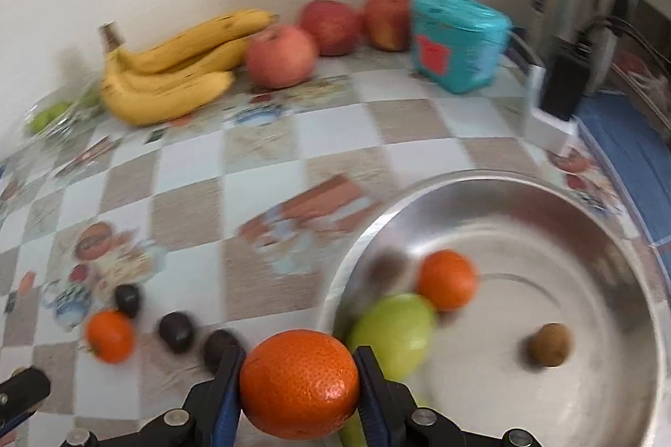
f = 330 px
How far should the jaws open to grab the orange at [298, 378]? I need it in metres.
Approximately 0.035 meters
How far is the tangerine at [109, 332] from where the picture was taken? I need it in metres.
Approximately 0.186 meters
